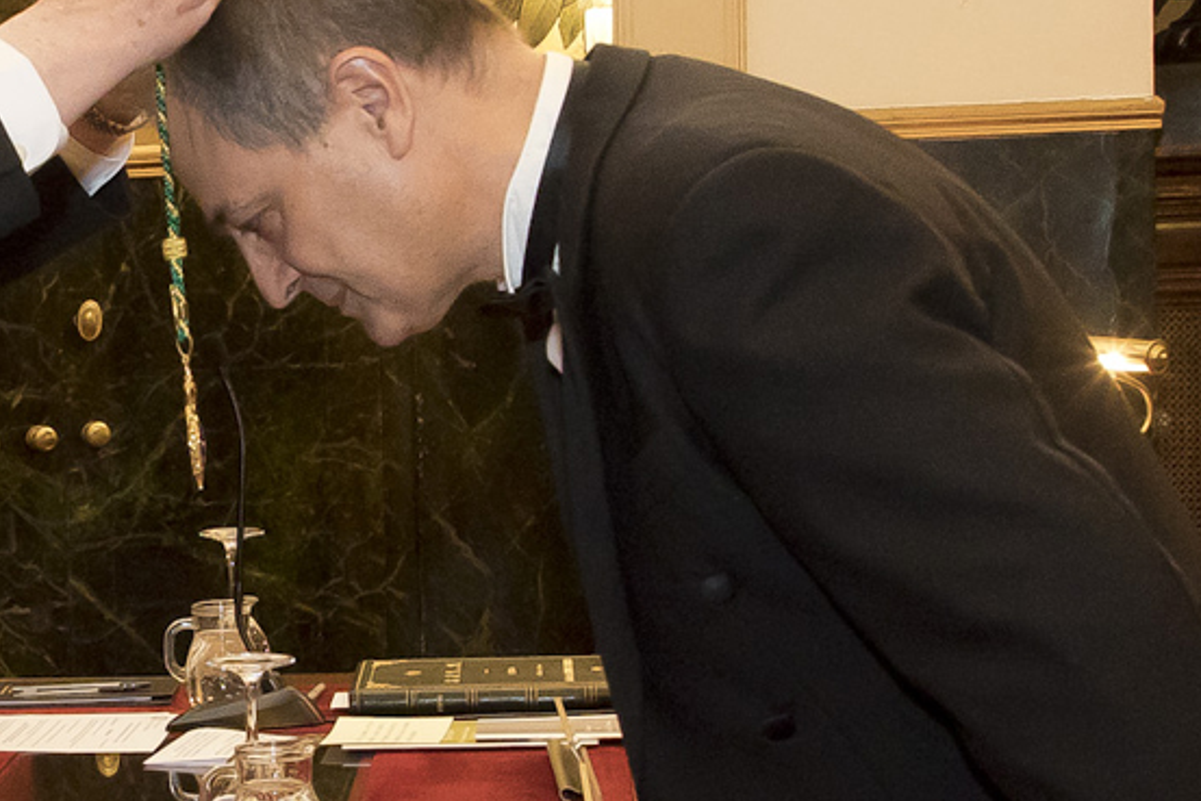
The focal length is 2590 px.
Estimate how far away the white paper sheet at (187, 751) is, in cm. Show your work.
Edge pixels: (146, 768), (243, 734)
Actual size ≈ 10.5 cm
Size in pixels = sqrt((243 - 146)^2 + (768 - 734)^2) = 103 px
Distance from the camera = focal length * actual size / size in pixels = 2590 * 10.5 / 103 = 264.0 cm
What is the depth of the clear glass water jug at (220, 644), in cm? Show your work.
Edge pixels: (166, 670), (259, 625)
Actual size ≈ 11.7 cm
Size in pixels = sqrt((259 - 166)^2 + (670 - 625)^2) = 103 px
Distance from the camera = focal length * actual size / size in pixels = 2590 * 11.7 / 103 = 294.2 cm
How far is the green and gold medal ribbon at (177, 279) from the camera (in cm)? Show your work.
Edge pixels: (158, 67), (198, 492)
Actual size ≈ 34.2 cm
Size in pixels = sqrt((198 - 158)^2 + (492 - 67)^2) = 427 px
Distance from the camera = focal length * actual size / size in pixels = 2590 * 34.2 / 427 = 207.4 cm
